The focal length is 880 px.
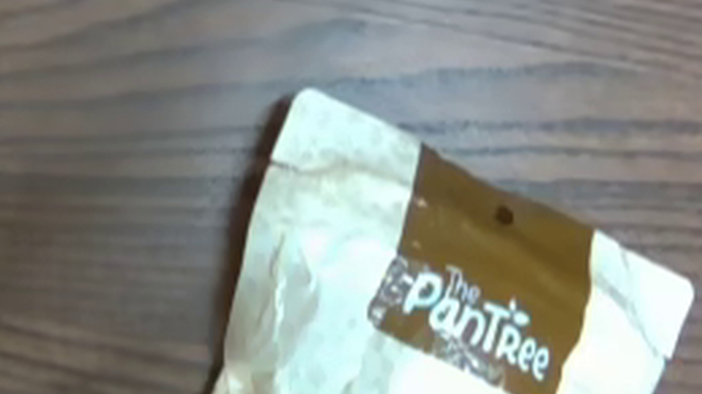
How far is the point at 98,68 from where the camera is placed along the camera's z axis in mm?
287

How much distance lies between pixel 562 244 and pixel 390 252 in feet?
0.21

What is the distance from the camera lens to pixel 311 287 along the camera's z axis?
26.2cm

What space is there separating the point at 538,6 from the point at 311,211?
0.370ft

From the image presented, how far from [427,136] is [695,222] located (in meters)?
0.10

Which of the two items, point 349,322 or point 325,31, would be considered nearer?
point 349,322

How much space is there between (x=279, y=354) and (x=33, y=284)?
0.290 ft

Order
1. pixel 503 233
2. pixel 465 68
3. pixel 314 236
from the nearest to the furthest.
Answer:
pixel 314 236
pixel 503 233
pixel 465 68

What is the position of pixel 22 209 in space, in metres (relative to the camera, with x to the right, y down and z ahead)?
(-0.110, 0.004, 0.282)

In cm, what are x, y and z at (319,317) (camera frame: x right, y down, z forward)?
(-1.0, 3.6, 26.3)

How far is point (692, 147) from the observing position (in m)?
0.32

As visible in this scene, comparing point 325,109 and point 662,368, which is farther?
point 662,368

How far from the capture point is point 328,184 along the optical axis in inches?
10.57

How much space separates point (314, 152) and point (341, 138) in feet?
0.04

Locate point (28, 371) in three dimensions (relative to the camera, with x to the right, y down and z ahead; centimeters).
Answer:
(-10.9, 5.9, 28.2)

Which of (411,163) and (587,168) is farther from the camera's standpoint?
(587,168)

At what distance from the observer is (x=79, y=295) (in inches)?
11.24

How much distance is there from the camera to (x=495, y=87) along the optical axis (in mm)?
311

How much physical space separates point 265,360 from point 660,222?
147mm

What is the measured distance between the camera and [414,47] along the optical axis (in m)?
0.31

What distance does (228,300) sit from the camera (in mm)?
294

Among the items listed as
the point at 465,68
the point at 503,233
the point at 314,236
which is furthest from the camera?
the point at 465,68

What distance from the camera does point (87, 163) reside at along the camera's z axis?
28.6cm
